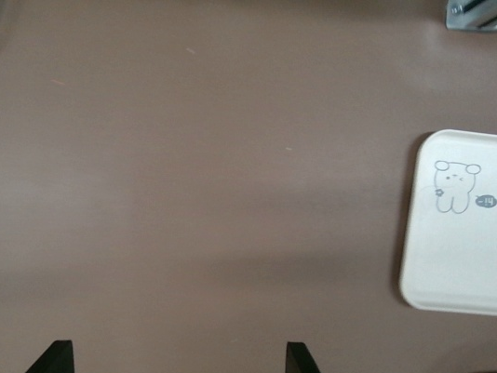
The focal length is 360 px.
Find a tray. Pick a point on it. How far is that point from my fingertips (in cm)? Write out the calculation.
Where the fingertips would meet: at (179, 363), depth ≈ 16.4 cm
Tray: at (460, 260), depth ≈ 44.8 cm
Ahead = object depth − fingertip depth = 44.8 − 16.4 = 28.4 cm
Right of the fingertips ≈ 33.4 cm
Down from the fingertips ≈ -2.0 cm
Straight-line distance = √(ahead² + right² + down²) = √(28.4² + 33.4² + (-2.0)²) = 43.9 cm
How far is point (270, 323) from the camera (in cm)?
44.4
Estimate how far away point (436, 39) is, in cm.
42.9
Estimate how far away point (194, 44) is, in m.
0.411
